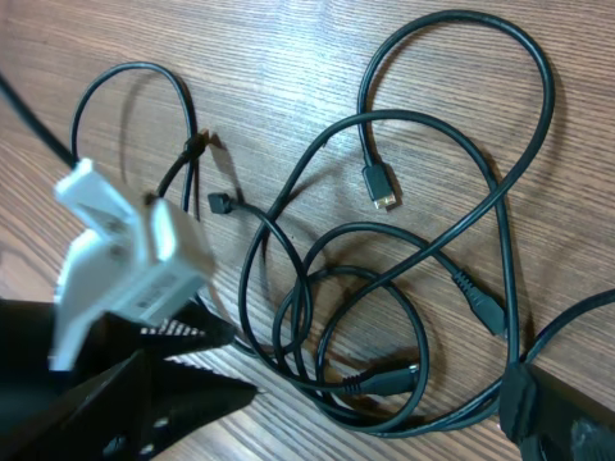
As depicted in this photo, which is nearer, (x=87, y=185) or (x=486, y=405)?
(x=87, y=185)

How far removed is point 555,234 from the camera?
206 mm

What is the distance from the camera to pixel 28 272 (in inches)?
17.99

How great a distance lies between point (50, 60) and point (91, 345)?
37.1 centimetres

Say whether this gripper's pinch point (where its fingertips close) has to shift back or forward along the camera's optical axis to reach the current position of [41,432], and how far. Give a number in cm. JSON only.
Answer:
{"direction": "back", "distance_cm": 3.2}

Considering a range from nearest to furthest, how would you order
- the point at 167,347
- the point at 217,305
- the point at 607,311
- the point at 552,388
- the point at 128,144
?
the point at 552,388 → the point at 607,311 → the point at 167,347 → the point at 217,305 → the point at 128,144

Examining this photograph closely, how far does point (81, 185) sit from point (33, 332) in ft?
0.22

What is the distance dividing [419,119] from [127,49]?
0.28 metres

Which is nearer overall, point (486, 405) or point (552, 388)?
point (552, 388)

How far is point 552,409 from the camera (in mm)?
73

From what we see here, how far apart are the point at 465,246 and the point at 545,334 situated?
0.06 metres

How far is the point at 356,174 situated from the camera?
263 mm

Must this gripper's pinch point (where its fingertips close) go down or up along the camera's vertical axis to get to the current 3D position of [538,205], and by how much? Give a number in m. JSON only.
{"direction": "up", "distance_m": 0.048}

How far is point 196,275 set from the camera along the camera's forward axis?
170mm

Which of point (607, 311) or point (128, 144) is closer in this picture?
point (607, 311)

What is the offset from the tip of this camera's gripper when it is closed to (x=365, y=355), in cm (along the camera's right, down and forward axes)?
(3.2, 4.4, 16.6)

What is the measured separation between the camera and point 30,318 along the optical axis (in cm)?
18.6

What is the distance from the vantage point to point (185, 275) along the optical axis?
168mm

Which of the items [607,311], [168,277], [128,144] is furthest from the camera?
[128,144]

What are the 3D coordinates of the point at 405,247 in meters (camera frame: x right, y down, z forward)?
(0.059, 0.010, 0.247)

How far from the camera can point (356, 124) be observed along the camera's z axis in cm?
25.9

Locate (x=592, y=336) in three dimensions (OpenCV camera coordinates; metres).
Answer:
(0.143, 0.053, 0.198)

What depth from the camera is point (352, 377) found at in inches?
9.68

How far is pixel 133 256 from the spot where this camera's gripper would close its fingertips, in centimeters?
10.2

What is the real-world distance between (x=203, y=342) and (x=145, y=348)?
3.5 cm

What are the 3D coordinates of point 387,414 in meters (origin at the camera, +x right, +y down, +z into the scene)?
(0.050, 0.114, 0.254)

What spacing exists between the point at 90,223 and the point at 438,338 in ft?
0.62
